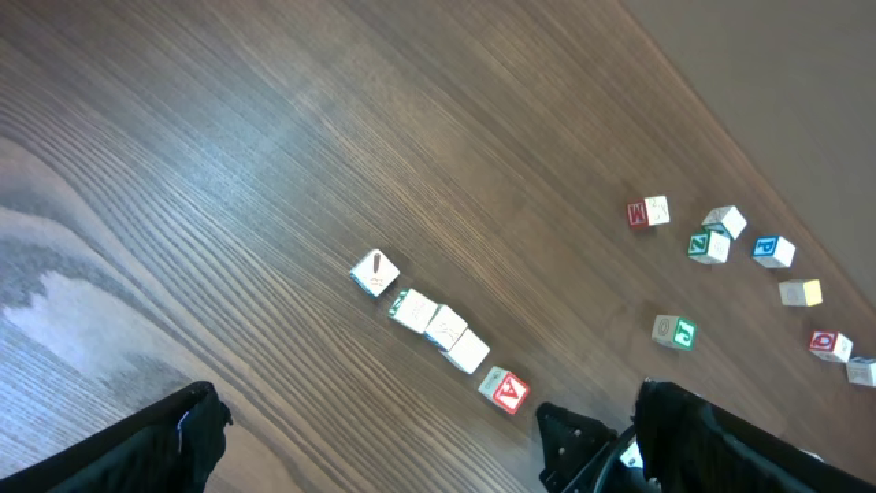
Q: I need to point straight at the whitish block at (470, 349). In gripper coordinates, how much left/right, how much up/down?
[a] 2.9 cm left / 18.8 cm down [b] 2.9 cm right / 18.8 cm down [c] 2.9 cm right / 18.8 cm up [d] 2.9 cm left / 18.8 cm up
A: [b] 2.9 cm right / 18.8 cm down
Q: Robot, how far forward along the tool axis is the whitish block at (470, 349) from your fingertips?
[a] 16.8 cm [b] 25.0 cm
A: [b] 25.0 cm
